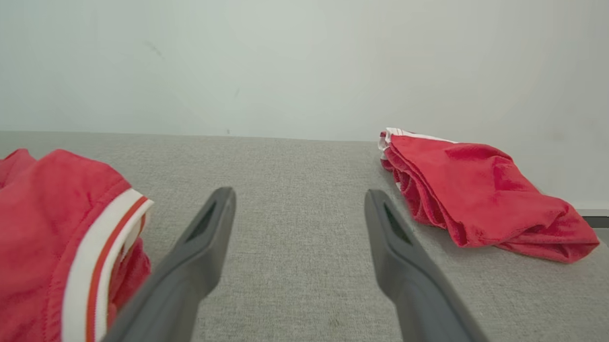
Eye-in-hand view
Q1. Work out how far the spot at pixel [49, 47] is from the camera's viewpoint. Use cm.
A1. I'd say 61 cm.

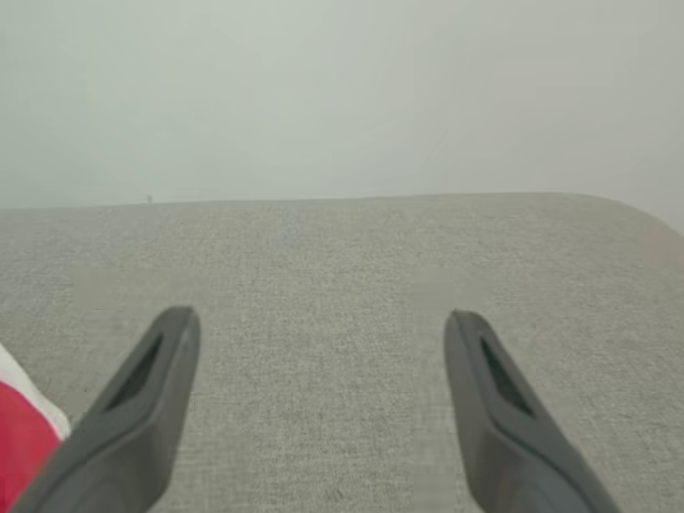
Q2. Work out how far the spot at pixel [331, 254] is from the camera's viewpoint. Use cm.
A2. I'd say 38 cm.

